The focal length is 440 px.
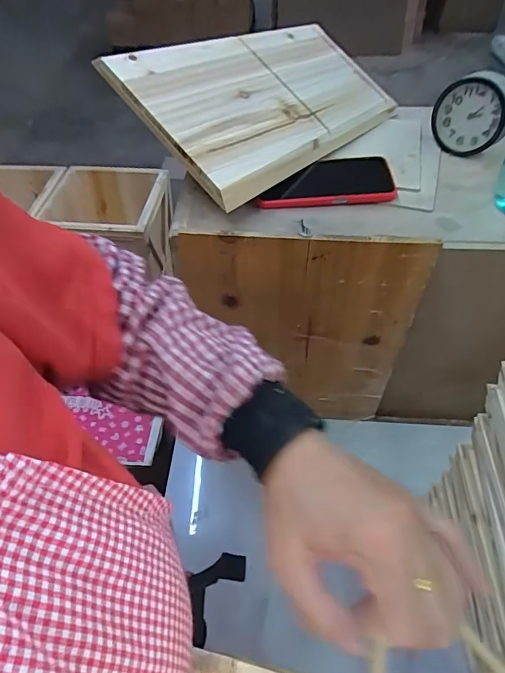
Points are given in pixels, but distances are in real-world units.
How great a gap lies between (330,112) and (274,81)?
0.272 ft

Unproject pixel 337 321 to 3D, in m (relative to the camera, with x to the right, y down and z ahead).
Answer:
(0.109, -0.019, 0.571)

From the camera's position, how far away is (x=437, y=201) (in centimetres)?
53.0

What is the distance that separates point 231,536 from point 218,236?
417 millimetres

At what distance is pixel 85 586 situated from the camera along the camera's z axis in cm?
15.8

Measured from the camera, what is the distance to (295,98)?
0.564m

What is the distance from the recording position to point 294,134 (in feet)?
1.776

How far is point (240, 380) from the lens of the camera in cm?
28.3

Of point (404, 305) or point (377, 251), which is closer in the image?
point (377, 251)

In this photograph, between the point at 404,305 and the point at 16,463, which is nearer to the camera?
the point at 16,463

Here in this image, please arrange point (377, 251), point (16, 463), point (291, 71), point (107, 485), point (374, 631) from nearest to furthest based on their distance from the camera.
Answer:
point (16, 463), point (107, 485), point (374, 631), point (377, 251), point (291, 71)

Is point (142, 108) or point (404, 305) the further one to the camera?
point (404, 305)

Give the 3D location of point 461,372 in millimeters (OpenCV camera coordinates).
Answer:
(296, 51, 628)

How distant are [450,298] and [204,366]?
372 millimetres

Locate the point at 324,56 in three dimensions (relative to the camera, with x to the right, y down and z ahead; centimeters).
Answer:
(10.3, -39.8, 63.1)

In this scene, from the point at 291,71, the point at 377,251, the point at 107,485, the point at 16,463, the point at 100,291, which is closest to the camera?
the point at 16,463

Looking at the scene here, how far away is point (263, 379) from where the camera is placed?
298 millimetres

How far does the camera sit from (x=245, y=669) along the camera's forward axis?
240 mm

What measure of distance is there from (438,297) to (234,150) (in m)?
0.298

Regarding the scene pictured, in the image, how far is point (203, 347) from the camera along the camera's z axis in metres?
0.310

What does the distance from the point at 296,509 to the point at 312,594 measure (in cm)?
4.4

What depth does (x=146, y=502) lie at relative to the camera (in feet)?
0.668

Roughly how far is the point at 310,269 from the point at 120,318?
25.9 cm
